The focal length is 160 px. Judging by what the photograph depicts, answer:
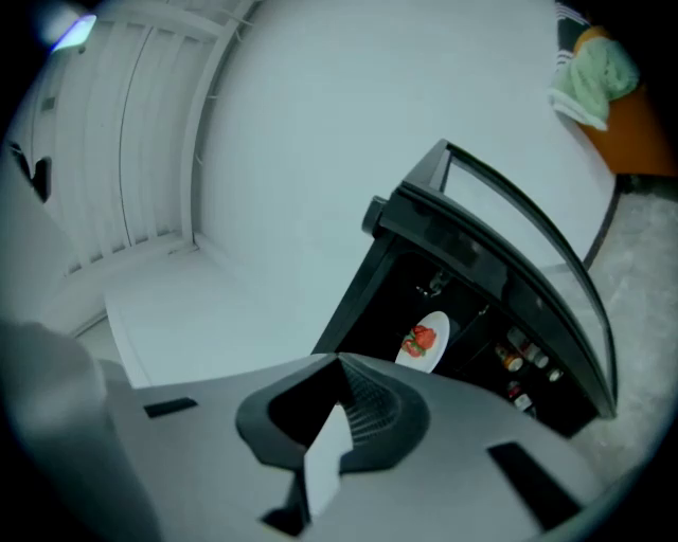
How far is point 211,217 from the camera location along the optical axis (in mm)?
1139

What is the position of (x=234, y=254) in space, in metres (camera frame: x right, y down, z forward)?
(-0.849, -0.127, 1.153)

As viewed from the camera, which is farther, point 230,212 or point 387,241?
point 230,212

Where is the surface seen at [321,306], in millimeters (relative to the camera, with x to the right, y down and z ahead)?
(-116, 226, 983)

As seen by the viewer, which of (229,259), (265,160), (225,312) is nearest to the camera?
(265,160)

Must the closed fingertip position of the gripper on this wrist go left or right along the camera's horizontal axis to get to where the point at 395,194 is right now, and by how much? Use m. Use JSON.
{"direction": "right", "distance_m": 0.052}

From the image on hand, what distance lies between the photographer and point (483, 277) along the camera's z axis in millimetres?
110

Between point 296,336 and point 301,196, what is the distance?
87.5 centimetres

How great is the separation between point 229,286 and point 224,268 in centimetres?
21.3

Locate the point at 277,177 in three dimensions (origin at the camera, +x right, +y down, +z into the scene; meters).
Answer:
(-0.352, -0.521, 0.789)

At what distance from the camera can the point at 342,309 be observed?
23.5cm

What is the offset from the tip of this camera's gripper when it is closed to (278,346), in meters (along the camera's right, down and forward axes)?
(-0.383, 0.428, 0.809)

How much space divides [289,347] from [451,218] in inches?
42.21

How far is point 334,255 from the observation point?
82.8 centimetres

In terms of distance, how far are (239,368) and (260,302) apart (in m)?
0.52

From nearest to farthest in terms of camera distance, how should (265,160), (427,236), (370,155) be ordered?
(427,236) → (370,155) → (265,160)

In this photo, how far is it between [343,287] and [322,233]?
1.024 ft

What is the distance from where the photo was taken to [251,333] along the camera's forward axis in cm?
91.2

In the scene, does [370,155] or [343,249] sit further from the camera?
[343,249]

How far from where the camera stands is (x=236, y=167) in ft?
2.85

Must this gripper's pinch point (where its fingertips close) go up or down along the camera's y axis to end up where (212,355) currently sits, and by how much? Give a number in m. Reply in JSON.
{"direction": "down", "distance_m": 0.430}

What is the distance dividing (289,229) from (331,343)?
76.2 cm

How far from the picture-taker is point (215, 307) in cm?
94.5

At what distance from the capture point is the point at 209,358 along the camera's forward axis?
2.238 feet

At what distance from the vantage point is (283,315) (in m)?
1.13

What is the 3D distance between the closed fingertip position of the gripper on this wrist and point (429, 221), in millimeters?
121

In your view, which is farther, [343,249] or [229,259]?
[229,259]
